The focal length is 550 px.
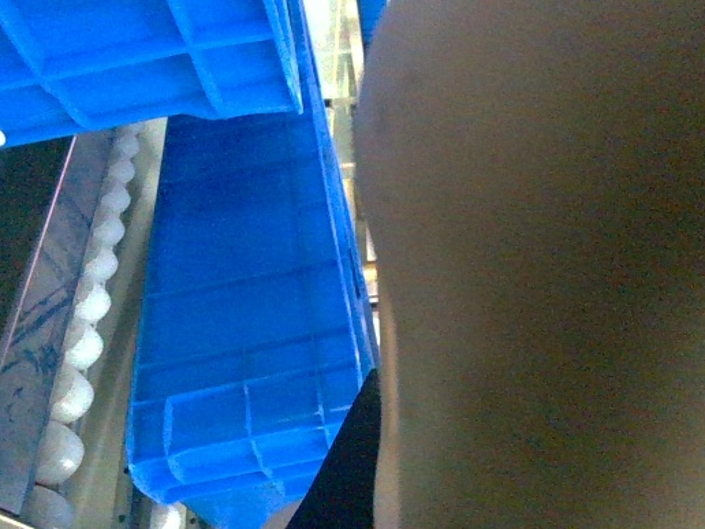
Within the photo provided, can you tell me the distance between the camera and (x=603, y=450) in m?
0.053

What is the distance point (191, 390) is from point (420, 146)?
1.039 feet

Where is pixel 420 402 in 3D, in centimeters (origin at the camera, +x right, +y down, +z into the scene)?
(0.8, 1.6, 6.2)

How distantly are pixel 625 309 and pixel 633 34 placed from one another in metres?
0.023

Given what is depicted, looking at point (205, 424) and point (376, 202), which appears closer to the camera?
point (376, 202)

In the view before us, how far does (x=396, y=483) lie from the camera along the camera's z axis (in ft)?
0.224

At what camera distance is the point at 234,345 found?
36.1cm

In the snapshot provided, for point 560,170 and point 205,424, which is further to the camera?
point 205,424

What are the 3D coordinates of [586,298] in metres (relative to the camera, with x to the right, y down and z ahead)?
(0.021, 0.003, 0.049)

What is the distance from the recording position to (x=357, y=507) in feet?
0.252

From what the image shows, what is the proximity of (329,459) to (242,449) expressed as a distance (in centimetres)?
25.5

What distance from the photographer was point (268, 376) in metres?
0.342

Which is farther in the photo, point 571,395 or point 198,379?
point 198,379

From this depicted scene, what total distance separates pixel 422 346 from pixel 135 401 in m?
0.316

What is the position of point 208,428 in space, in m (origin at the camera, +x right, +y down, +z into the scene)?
(-0.083, 0.095, 0.322)

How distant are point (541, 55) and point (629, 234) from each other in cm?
1.7

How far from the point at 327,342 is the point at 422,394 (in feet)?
0.979

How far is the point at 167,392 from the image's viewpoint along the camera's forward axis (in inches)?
13.38

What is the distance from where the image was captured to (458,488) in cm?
6.0

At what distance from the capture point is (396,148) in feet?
0.184

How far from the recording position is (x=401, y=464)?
0.218 feet
